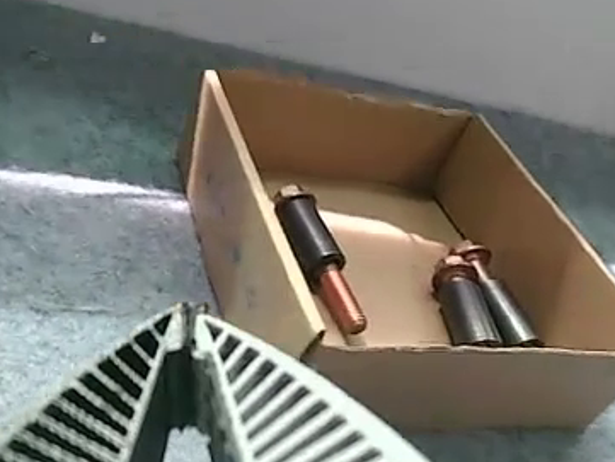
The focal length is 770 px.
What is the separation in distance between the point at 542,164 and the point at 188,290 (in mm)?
294

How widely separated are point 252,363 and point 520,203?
275 mm

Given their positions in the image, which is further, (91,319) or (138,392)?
(91,319)

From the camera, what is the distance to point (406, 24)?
1.628 ft

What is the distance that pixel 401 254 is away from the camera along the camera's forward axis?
1.205 ft

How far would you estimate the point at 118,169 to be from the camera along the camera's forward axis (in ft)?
1.105

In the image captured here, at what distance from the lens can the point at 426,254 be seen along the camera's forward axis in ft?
1.232

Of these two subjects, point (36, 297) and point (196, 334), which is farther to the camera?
point (36, 297)

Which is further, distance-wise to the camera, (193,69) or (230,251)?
(193,69)

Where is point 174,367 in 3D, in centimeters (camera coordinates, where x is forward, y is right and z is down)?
(12.2, -2.1, 2.2)

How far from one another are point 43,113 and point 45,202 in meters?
0.063

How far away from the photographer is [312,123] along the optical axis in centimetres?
36.9

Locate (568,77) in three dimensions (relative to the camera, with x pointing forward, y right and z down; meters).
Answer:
(0.556, 0.182, -0.108)

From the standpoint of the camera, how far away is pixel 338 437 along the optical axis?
9.9 centimetres

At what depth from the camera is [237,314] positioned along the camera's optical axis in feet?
0.913

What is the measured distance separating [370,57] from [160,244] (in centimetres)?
25.0

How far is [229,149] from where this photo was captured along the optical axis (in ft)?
0.976
